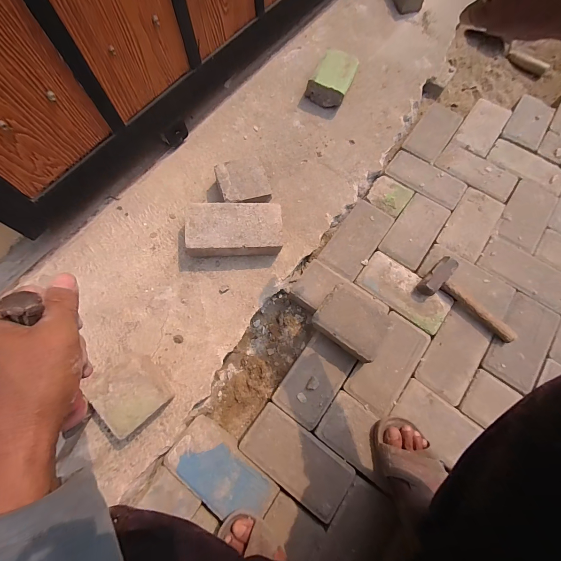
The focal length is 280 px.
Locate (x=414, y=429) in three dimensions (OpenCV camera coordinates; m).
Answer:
(0.255, 0.285, 0.537)

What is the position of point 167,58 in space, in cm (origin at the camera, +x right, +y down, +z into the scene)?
(-22.6, -44.6, 56.7)

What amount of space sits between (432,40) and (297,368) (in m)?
1.091

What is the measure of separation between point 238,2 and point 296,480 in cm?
99.0

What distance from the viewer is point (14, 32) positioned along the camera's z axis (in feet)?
1.242

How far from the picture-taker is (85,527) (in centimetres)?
19.5

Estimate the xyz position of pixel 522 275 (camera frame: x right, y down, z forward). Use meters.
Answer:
(0.557, -0.011, 0.649)

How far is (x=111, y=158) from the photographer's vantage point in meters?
0.618

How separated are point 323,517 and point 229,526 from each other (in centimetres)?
16.7

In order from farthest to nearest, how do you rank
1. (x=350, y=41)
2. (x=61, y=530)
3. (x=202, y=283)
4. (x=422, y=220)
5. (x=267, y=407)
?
(x=350, y=41)
(x=422, y=220)
(x=202, y=283)
(x=267, y=407)
(x=61, y=530)

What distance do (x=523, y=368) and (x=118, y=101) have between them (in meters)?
0.968

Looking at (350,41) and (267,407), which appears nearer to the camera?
(267,407)

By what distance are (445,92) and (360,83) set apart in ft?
1.033

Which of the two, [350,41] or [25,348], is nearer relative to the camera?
[25,348]

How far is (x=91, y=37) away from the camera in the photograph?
1.464 ft

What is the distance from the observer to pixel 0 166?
1.459ft

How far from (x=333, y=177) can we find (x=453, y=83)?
1.952 ft

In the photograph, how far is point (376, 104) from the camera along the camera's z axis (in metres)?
0.806

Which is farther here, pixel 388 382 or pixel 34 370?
pixel 388 382

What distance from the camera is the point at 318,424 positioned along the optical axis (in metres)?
0.556

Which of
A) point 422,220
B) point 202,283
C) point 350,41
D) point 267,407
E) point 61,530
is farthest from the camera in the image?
point 350,41

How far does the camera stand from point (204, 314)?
1.996 feet

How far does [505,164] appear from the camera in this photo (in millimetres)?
748
